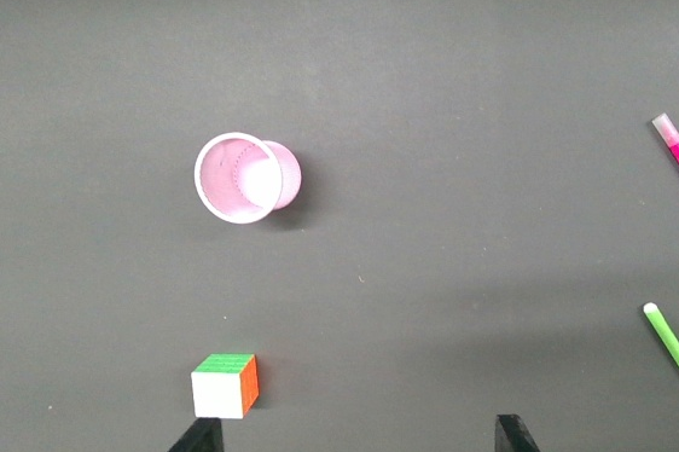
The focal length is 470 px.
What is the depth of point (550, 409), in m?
0.61
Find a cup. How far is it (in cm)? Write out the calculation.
Location: (245, 174)
Edges: (194, 165), (295, 194)
Apparent size = √((295 − 194)² + (194 − 165)²) = 105 px
Actual size ≈ 11.0 cm
Depth = focal length × actual size ÷ apparent size = 470 × 11.0 ÷ 105 = 49.2 cm
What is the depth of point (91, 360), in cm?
63.1
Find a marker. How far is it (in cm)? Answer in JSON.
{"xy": [678, 146], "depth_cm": 51.8}
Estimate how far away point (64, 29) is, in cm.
53.9
